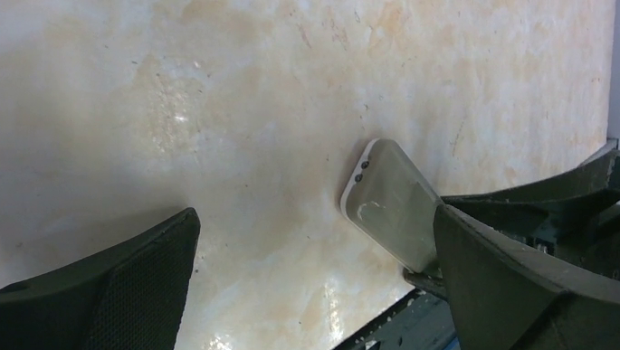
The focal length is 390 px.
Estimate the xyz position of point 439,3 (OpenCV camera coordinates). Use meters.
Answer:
(0.085, -0.113, 0.251)

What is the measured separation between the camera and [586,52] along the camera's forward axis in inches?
19.06

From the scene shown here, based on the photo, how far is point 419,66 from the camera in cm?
24.4

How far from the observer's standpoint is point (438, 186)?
27.7 cm

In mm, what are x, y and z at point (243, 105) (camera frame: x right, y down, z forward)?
(-28, -29, 163)

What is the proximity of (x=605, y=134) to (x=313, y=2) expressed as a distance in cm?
63.0

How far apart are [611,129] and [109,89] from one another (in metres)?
0.789

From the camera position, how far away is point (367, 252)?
23.2 centimetres

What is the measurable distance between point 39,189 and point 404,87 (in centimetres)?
19.0

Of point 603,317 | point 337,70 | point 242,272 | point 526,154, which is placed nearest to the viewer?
point 603,317

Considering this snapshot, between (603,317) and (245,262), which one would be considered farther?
(245,262)

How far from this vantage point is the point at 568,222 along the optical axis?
20.6 centimetres

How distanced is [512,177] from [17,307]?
388mm

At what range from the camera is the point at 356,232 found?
22.2 centimetres

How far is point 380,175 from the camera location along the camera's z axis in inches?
8.09

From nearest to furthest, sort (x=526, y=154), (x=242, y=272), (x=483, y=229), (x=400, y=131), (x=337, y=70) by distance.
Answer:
(x=483, y=229), (x=242, y=272), (x=337, y=70), (x=400, y=131), (x=526, y=154)

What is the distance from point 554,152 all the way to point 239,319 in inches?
16.48

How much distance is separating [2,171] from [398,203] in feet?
0.569

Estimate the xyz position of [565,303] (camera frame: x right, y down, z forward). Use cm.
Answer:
(4.8, 2.4, 7.2)

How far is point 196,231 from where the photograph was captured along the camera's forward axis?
14.5 centimetres

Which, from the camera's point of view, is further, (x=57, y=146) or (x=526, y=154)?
(x=526, y=154)

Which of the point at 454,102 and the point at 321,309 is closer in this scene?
the point at 321,309

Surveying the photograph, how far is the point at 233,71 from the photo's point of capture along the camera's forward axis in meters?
0.158
